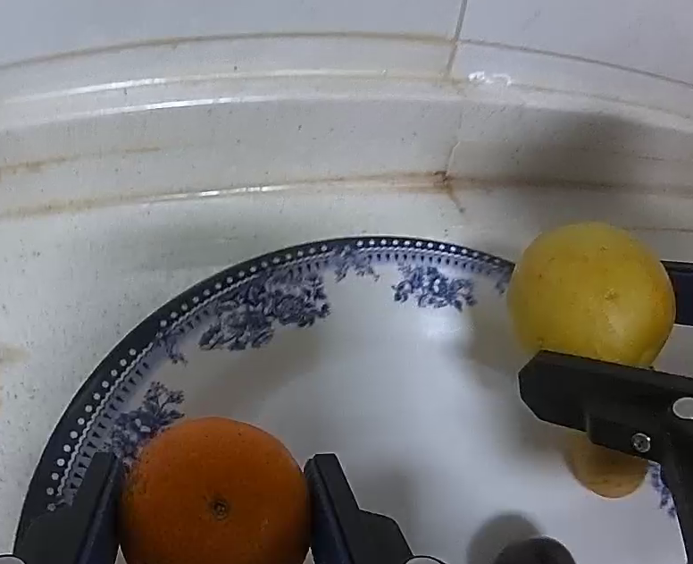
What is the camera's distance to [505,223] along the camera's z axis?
0.748 ft

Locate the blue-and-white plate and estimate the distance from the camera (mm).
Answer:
[220,310], 162 mm

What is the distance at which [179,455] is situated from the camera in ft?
0.299

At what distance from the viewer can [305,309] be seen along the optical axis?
0.170m

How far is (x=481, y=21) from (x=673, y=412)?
158mm

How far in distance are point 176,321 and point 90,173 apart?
3.06 inches

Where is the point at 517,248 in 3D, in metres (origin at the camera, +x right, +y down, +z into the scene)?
(0.071, -0.014, 0.220)

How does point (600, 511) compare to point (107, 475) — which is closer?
point (107, 475)

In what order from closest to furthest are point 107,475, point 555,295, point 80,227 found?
point 107,475 < point 555,295 < point 80,227

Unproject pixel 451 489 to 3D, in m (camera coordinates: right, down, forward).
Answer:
(0.032, 0.057, 0.147)

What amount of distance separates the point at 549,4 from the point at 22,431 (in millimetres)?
245

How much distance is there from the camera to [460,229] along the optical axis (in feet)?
0.724

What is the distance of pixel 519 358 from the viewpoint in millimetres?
176

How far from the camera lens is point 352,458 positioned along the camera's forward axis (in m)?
0.147

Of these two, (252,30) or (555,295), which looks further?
(252,30)

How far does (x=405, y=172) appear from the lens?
0.747 ft

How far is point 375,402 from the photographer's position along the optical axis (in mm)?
159

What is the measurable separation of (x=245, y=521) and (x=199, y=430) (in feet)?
0.067
